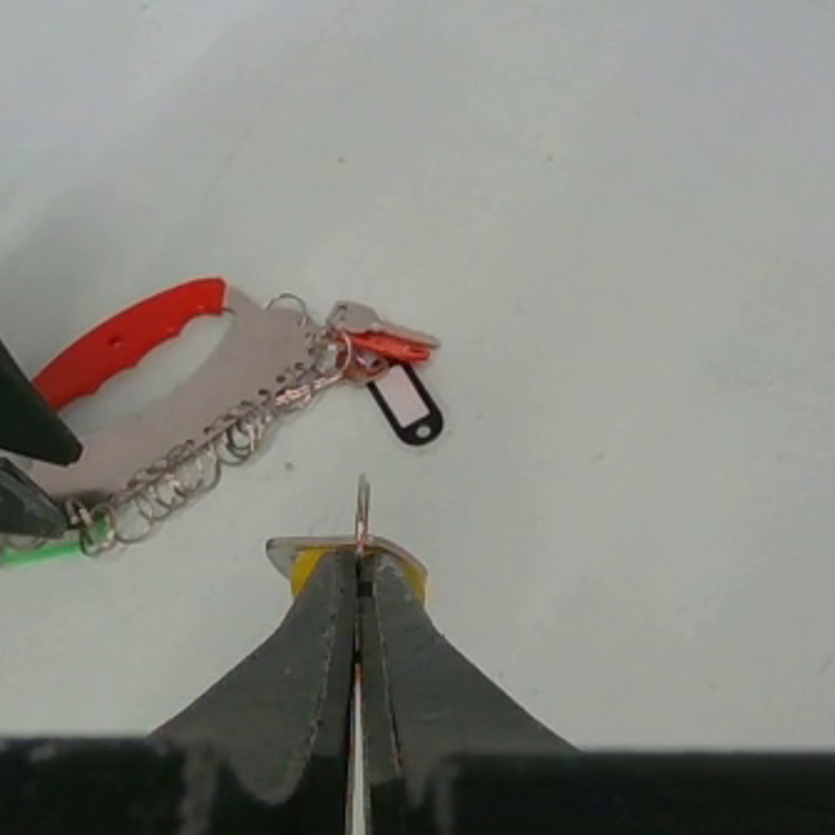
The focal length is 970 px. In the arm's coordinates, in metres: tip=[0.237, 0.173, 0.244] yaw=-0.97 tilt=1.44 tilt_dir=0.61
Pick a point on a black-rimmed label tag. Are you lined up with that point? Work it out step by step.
Black-rimmed label tag: at (408, 406)
Spot straight below the gripper: (400, 828)
Offset right in the picture ≈ 0.009 m
Offset up in the picture ≈ 0.177 m
Picture right, in the arm's axes = (cos(yaw), sin(yaw)) = (cos(-0.97), sin(-0.97)) = (0.565, -0.825)
Picture up, in the arm's axes = (-sin(yaw), cos(yaw)) = (0.825, 0.565)
Move = offset right * picture right + offset up * picture up = 0.009 * (0.565, -0.825) + 0.177 * (0.825, 0.565) = (0.151, 0.093) m
New position = tip + move = (0.237, 0.173) + (0.151, 0.093) = (0.388, 0.266) m
Length of the move = sqrt(0.151^2 + 0.093^2) = 0.177 m
Lined up (within 0.02 m)? 0.177 >= 0.02, so no
